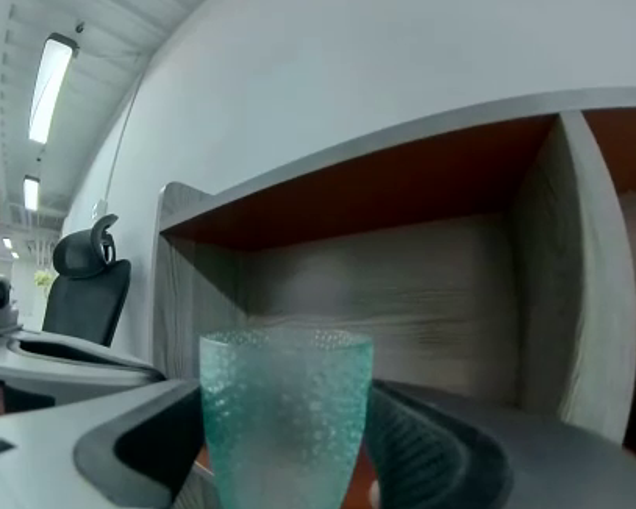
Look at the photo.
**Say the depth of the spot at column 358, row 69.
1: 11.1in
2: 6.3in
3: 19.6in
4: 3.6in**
1

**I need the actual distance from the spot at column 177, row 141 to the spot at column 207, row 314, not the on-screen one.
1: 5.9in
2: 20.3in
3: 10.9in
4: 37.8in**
2

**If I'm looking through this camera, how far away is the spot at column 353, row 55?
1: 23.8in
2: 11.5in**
2

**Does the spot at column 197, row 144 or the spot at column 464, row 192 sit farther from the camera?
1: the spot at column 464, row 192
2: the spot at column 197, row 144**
2

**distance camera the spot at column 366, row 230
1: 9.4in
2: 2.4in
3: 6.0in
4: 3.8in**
1

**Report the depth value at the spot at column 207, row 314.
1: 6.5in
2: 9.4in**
2

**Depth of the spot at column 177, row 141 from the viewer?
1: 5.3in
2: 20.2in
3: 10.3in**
2

